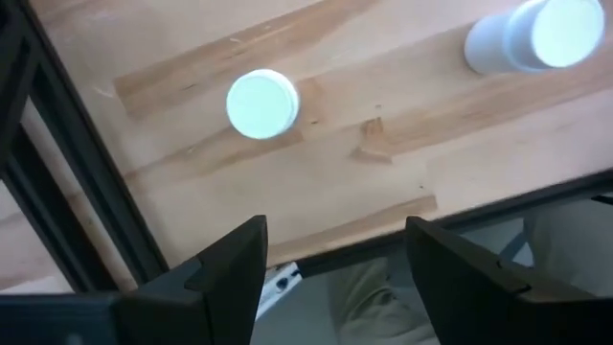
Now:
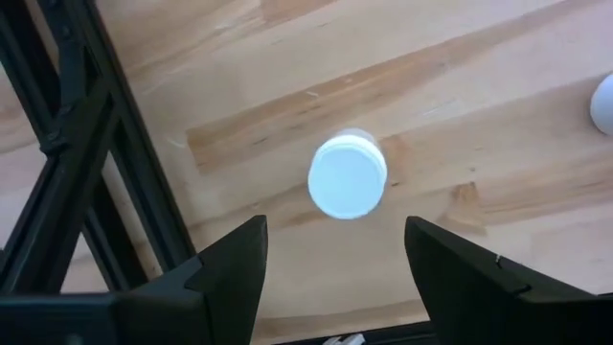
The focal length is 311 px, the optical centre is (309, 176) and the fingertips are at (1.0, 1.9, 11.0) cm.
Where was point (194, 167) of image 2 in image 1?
[125, 115]
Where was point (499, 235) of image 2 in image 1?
[402, 162]
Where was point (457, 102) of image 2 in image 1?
[362, 46]
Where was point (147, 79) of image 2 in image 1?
[67, 25]
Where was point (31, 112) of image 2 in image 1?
out of view
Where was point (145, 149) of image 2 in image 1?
[71, 100]
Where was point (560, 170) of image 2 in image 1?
[445, 104]
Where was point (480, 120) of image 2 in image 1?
[381, 62]
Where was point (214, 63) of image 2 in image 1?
[138, 10]
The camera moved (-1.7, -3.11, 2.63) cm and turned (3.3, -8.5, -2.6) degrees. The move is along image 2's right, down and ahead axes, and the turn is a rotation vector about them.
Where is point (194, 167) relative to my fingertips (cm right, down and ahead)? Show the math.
In image 1: (125, 115)
Lens distortion: small
Corrected for the turn = (125, 115) rotated by (-3.3, 8.5, 2.6) degrees = (186, 130)
Parallax in y = 130 - 167 = -37 px
Pixels from centre = 130 - 176 = -46 px
Depth = (focal length · move down - pixels from centre · move ahead) / parallax = (311 · (-3.11) - (-46) · 2.63) / (-37) = (-967.21 - (-120.98)) / (-37) = -846.23 / (-37) = 22.9 cm
Right of the camera = (x - centre x) · depth / focal length = (194 - 309) · 22.9 / 311 = -8.5 cm
Down from the camera = (y - centre y) · depth / focal length = (167 - 176) · 22.9 / 311 = -0.7 cm
From the fingertips = (right, down, depth) - fingertips = (-8.5, -0.7, 22.9) - (1.0, 1.9, 11.0) = (-9.5, -2.6, 11.9) cm
Between the fingers? no
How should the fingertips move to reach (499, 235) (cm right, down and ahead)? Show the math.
In image 1: (402, 162)
Lens distortion: small
Corrected for the turn = (402, 162) rotated by (-3.3, 8.5, 2.6) degrees = (455, 185)
Parallax in y = 185 - 235 = -50 px
Pixels from centre = 185 - 176 = 9 px
Depth = (focal length · move down - pixels from centre · move ahead) / parallax = (311 · (-3.11) - 9 · 2.63) / (-50) = (-967.21 - 23.67) / (-50) = -990.88 / (-50) = 19.8 cm
Right of the camera = (x - centre x) · depth / focal length = (499 - 309) · 19.8 / 311 = 12.1 cm
Down from the camera = (y - centre y) · depth / focal length = (235 - 176) · 19.8 / 311 = 3.8 cm
From the fingertips = (right, down, depth) - fingertips = (12.1, 3.8, 19.8) - (1.0, 1.9, 11.0) = (11.1, 1.9, 8.8) cm
Between the fingers? no
